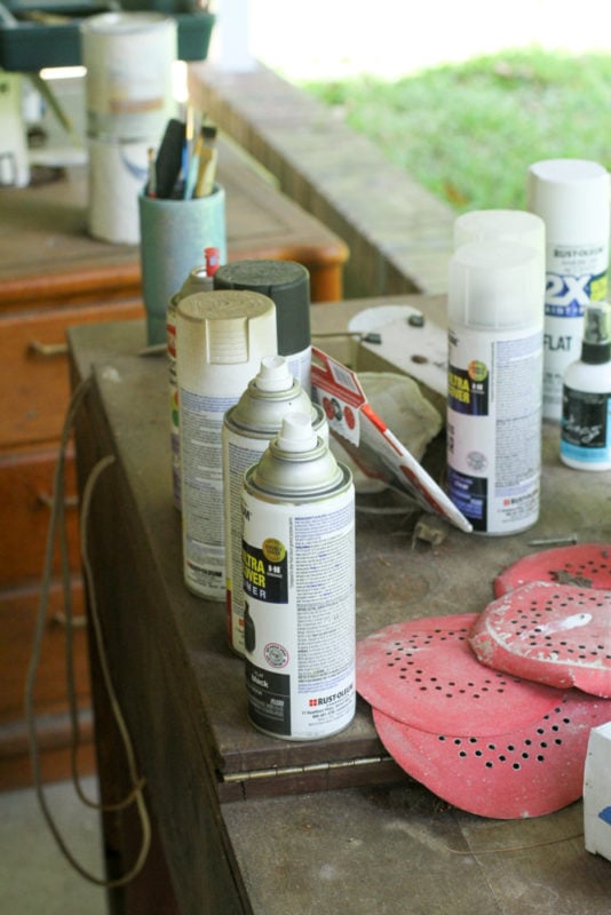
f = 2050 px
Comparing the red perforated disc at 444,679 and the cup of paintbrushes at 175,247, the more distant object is the cup of paintbrushes.
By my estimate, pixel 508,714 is 4.2 ft from the camera.
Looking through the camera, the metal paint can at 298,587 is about 4.0 ft away.
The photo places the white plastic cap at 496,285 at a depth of 4.6 ft.
